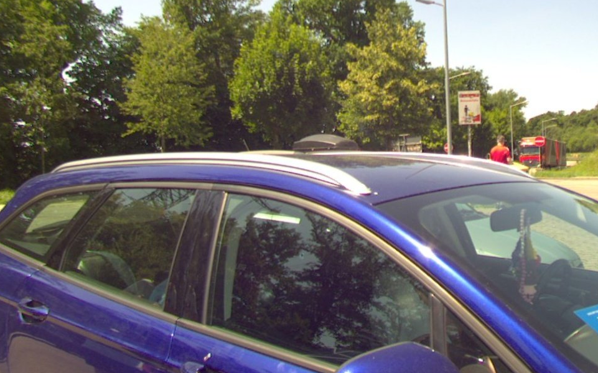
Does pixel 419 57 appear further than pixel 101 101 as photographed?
No

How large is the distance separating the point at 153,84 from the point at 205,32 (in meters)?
12.7

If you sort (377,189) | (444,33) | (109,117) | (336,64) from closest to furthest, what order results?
(377,189)
(444,33)
(109,117)
(336,64)

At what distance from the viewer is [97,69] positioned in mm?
42761

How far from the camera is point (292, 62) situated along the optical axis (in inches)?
1376

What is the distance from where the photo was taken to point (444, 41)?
86.5 ft

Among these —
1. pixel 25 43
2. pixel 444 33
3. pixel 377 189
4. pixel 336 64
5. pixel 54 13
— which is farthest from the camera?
pixel 336 64

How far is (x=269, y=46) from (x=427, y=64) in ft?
44.7

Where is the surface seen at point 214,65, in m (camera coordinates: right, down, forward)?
(-6.37, -8.99, 47.69)

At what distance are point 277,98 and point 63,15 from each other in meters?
13.3

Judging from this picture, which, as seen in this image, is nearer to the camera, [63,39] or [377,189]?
[377,189]

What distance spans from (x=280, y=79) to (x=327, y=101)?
4151mm

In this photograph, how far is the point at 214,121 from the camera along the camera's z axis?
167 feet

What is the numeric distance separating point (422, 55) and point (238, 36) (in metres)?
27.9

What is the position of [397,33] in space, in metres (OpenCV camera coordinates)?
(4.02, -6.07, 24.69)

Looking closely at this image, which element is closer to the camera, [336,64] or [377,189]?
[377,189]

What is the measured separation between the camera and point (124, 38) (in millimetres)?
48826

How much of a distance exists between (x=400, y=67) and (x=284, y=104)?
12348 millimetres

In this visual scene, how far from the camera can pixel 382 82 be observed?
79.2 feet

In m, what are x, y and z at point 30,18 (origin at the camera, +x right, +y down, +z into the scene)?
(-12.93, -7.99, 31.01)

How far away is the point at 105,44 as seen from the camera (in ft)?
132

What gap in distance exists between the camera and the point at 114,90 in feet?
127

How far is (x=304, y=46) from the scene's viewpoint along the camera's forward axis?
119ft
